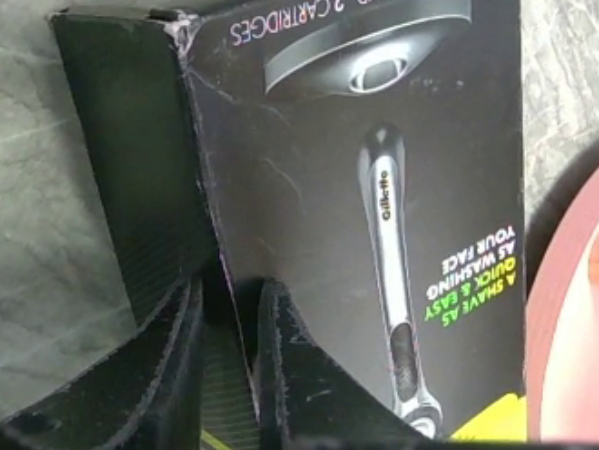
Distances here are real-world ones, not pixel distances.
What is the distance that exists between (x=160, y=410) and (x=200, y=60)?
0.064 meters

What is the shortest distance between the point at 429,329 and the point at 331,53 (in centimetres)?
7.9

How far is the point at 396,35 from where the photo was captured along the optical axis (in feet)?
0.485

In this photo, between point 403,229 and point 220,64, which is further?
point 403,229

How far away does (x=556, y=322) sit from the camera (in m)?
0.296

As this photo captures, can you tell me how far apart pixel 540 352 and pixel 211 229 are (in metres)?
0.212

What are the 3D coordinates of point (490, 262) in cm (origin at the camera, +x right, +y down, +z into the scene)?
(5.1, 1.0, 19.1)

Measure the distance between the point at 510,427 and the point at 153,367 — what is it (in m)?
0.157

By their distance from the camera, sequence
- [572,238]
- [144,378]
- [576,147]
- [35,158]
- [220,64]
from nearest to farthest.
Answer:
[144,378] → [220,64] → [35,158] → [572,238] → [576,147]

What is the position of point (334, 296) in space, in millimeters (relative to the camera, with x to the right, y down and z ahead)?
(8, 16, 156)

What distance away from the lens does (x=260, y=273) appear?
0.459ft

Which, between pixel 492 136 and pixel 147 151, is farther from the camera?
pixel 492 136

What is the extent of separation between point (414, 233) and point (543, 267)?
0.155m

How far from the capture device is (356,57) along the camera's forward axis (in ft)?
0.466

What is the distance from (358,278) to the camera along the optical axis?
0.159 meters

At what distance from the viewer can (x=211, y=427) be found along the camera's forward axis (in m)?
0.160

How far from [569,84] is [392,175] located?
18.0 cm

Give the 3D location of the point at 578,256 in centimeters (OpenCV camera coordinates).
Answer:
(11.2, 1.3, 29.2)

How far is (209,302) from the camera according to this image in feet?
0.469

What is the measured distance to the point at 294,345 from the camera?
104mm

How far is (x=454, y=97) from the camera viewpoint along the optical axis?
165 mm

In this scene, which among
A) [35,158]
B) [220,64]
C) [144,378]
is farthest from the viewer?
[35,158]
